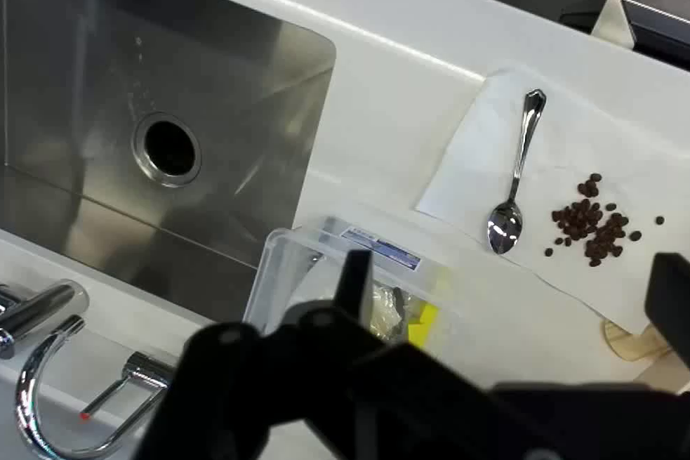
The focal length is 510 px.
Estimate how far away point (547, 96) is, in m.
0.492
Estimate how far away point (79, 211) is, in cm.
87.4
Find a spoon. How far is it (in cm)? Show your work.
Pixel: (507, 222)
Opposite edges: (496, 252), (544, 92)
Span in pixels = sqrt((544 - 496)^2 + (252 - 92)^2) = 167 px
Actual span ≈ 17.1 cm
Distance = focal length * actual span / span in pixels = 510 * 17.1 / 167 = 52.2 cm
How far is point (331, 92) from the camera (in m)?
0.538
